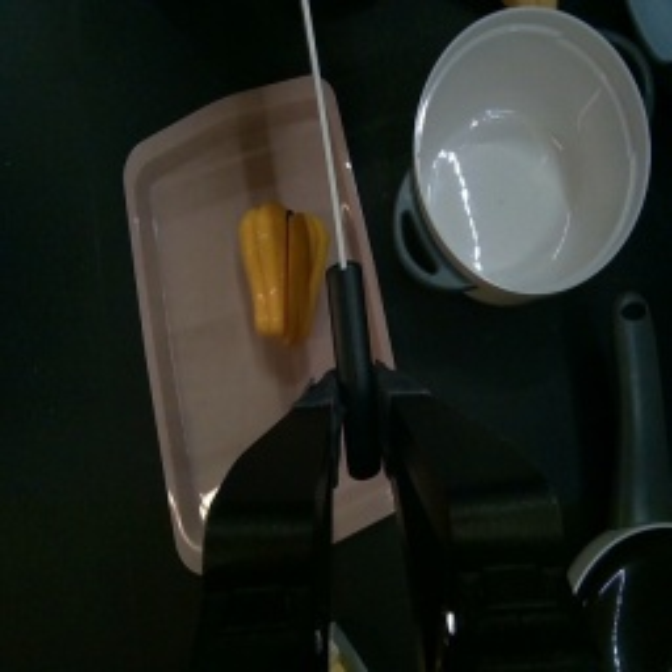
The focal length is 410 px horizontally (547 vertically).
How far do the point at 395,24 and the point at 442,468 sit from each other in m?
0.260

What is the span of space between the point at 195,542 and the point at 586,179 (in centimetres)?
28.4

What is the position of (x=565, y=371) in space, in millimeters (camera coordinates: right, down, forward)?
(138, 16, 246)

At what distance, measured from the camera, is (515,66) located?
22.1 centimetres

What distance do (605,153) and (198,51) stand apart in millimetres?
266

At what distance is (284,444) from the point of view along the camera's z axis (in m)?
0.093

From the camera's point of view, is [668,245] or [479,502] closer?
[479,502]

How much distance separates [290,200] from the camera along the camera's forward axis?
273 millimetres

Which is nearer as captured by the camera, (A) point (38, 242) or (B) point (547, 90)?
(B) point (547, 90)

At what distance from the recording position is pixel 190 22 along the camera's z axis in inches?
11.66

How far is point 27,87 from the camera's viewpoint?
310mm

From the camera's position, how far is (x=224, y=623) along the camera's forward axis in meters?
0.068

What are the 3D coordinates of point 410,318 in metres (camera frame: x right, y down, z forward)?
(0.048, -0.008, 0.260)

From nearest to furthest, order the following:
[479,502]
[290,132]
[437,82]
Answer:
[479,502]
[437,82]
[290,132]

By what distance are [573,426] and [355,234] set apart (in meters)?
0.156

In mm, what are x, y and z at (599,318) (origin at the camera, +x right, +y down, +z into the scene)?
(160, -8, 246)

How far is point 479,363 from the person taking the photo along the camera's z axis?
252 mm

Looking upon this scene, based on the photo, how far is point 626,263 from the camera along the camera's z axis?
0.811 feet

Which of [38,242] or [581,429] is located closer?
[581,429]

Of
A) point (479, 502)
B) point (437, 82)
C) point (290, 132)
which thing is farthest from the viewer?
point (290, 132)

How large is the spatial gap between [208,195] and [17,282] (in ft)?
0.493

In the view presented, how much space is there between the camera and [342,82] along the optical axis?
274 mm

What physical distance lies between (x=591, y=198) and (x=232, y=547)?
23.8 cm
